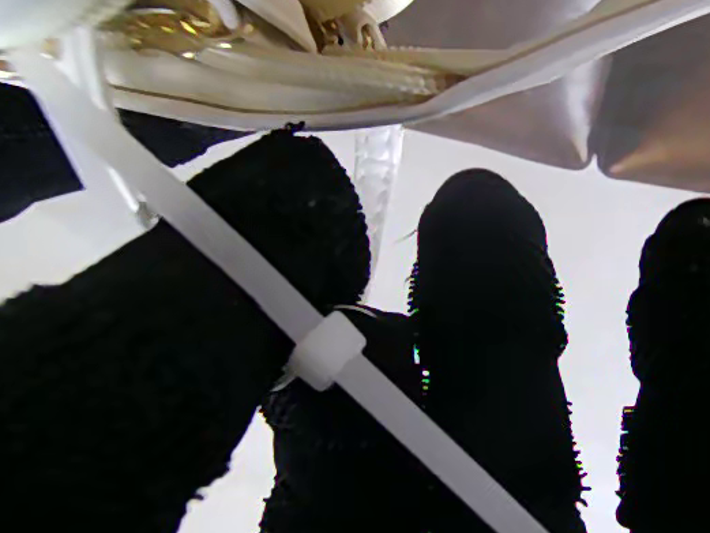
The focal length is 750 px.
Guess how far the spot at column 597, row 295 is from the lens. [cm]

That's 46.4 centimeters.

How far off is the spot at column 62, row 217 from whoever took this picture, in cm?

Depth: 62.6 centimeters.

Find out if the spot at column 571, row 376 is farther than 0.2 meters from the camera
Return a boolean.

true

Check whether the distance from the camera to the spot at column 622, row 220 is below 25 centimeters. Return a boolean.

false

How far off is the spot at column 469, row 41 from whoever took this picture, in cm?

Estimated at 47.5 centimeters.

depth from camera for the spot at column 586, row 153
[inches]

Close to 17.8 inches.

